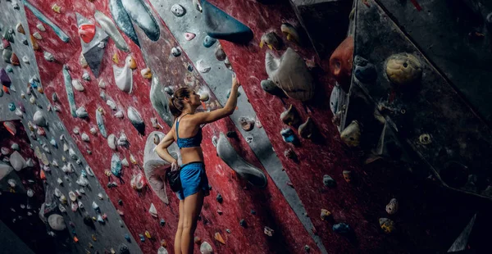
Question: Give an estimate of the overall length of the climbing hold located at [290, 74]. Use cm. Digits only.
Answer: 45

